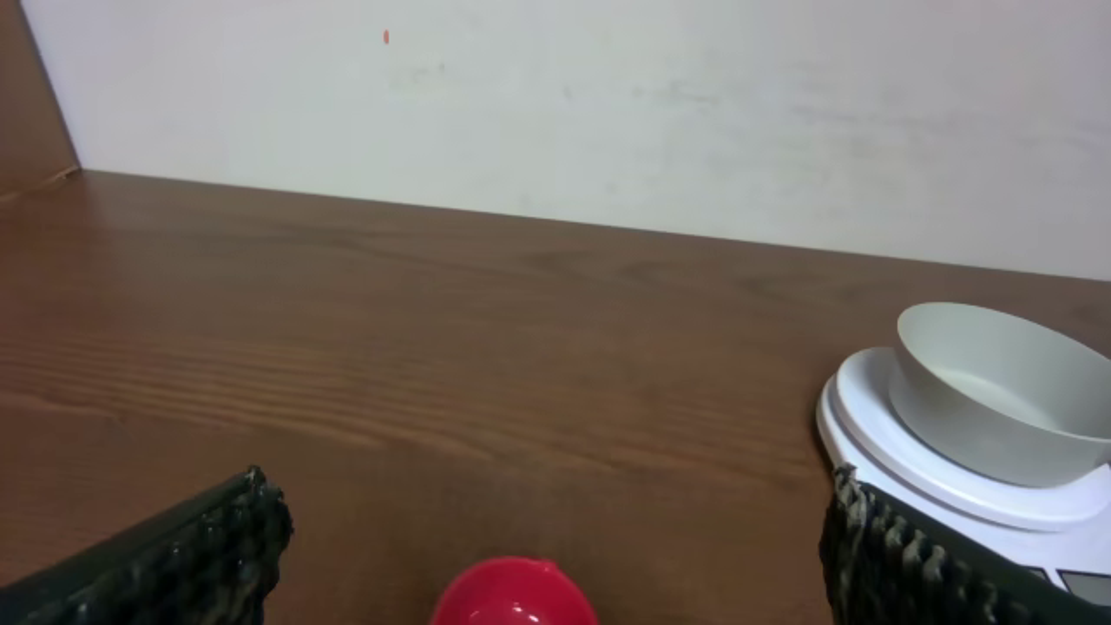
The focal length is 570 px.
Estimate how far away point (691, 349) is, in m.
0.426
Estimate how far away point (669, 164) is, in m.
0.577
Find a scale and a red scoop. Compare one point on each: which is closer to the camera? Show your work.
Scale: pixel (1044, 526), depth ≈ 27.6 cm
Red scoop: pixel (511, 591), depth ≈ 22.5 cm
Compare the depths: 22.5 < 27.6
Closer to the camera: red scoop
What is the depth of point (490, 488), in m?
0.299
